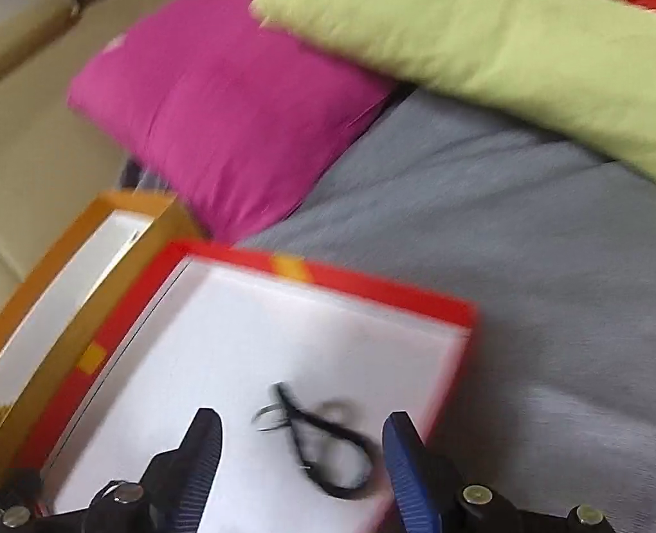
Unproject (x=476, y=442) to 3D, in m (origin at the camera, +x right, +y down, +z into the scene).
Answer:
(0.072, 0.080, 0.163)

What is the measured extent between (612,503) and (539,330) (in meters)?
0.101

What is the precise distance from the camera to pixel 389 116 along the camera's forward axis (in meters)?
0.378

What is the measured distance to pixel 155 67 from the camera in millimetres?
365

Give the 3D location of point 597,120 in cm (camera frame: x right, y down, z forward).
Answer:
(20.6, -11.7, 23.6)

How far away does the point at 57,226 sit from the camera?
0.429m

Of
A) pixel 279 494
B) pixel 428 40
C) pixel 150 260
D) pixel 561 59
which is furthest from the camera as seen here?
pixel 150 260

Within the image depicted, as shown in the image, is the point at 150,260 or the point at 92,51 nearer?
the point at 150,260

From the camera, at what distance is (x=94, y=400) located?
0.271 m

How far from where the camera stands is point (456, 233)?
263 millimetres

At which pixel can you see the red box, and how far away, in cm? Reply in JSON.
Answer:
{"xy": [426, 311], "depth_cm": 20.2}

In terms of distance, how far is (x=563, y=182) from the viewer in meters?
0.264

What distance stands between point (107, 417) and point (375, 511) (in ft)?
0.710

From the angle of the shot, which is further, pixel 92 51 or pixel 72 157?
pixel 92 51

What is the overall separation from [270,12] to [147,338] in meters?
0.332

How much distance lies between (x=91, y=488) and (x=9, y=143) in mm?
508

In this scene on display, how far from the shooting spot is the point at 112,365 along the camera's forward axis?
0.288 meters

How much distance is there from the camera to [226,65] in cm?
35.2
